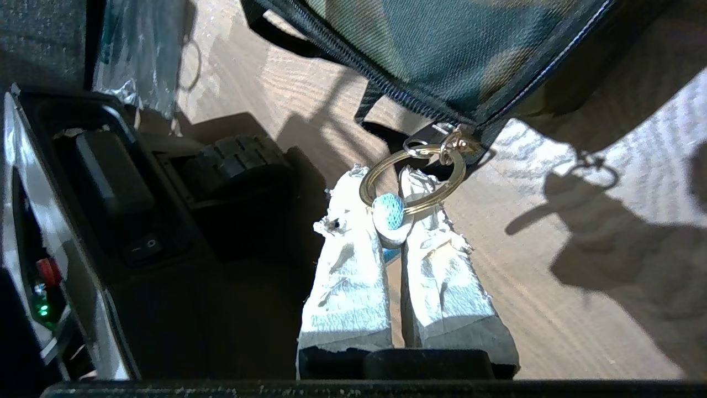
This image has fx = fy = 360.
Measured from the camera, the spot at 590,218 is two hundred sixty-two millimetres away.
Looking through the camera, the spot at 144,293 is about two hundred forty-nine millimetres away.
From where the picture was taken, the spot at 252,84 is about four hundred ninety-seven millimetres away.
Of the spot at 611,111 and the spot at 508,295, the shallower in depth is the spot at 611,111.
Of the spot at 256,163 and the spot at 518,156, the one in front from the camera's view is the spot at 518,156.
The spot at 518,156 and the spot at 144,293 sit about three hundred two millimetres from each other.
